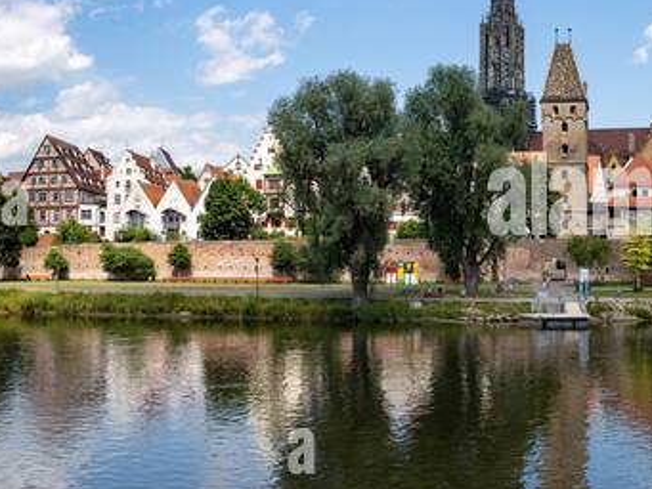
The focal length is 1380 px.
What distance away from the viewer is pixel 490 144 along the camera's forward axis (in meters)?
50.3

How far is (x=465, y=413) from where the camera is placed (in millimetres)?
27217

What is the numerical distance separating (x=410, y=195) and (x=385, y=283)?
1447cm

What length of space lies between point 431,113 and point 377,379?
1949 centimetres

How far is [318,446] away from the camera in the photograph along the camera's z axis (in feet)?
77.0

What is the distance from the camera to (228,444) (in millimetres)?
23854

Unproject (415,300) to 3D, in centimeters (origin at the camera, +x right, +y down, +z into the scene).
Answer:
(361, 223, 5509)

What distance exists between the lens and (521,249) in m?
73.1

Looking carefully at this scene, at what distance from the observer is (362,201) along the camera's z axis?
48.9m

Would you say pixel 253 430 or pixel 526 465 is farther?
pixel 253 430

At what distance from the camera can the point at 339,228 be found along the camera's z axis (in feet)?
161

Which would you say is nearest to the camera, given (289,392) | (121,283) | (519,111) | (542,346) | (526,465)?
(526,465)

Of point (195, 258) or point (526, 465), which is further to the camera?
point (195, 258)

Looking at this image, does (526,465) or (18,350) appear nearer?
(526,465)

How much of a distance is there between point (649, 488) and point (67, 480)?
837 centimetres

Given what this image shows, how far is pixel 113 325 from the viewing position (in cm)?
5551

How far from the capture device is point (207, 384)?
109ft

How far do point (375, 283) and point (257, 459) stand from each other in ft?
138

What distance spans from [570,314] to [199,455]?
3009 cm

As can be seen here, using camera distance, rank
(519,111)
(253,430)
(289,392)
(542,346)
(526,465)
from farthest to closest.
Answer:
(519,111) > (542,346) > (289,392) > (253,430) > (526,465)

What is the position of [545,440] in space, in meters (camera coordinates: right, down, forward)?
(3.81, 3.41, 23.68)

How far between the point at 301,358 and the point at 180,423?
13.5 metres

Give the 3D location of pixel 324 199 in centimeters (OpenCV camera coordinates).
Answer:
(3, -161, 5041)
